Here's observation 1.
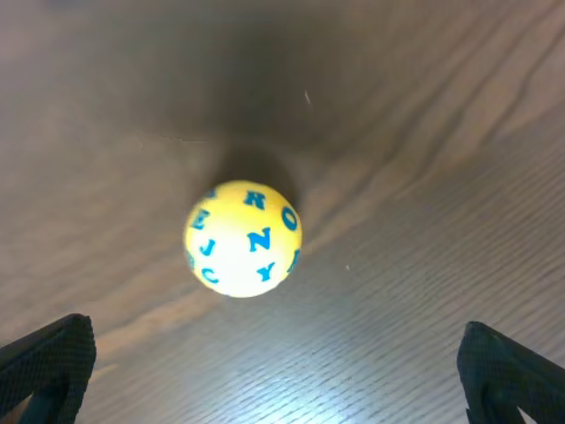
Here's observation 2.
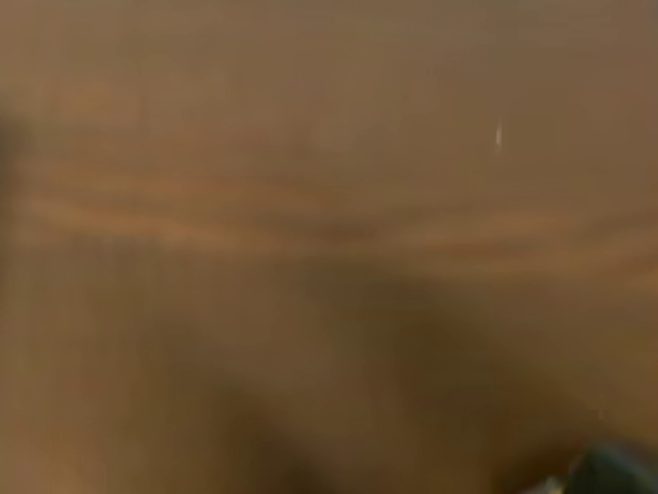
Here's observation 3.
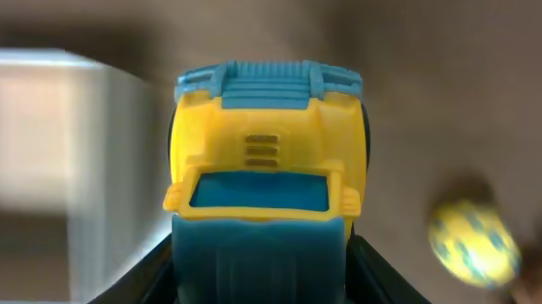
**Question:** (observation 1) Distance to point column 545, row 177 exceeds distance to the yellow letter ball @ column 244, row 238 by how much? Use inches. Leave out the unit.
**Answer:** 2.2

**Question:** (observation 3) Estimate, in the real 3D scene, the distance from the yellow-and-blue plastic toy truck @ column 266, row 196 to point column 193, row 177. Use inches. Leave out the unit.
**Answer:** 0.7

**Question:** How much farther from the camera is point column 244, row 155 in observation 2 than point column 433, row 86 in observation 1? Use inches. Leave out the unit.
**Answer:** 5.7

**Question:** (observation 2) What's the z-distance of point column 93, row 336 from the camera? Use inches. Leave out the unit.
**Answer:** 12.9

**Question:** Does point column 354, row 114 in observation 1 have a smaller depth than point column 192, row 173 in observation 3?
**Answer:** No

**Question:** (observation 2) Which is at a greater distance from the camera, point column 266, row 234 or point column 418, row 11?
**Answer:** point column 418, row 11

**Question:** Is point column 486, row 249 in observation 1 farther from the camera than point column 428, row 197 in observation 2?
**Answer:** No

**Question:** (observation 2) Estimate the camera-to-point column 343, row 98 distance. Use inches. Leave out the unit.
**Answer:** 17.2

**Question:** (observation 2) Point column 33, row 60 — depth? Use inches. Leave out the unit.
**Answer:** 16.7

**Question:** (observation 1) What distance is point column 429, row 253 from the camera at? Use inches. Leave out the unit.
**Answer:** 9.8

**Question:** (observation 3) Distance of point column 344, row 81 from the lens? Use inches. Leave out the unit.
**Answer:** 3.5

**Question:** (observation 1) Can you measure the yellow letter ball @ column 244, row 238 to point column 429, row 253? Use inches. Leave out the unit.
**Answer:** 5.0

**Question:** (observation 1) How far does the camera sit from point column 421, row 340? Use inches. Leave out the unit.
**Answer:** 9.6

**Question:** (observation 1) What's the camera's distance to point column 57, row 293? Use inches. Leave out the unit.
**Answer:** 10.4

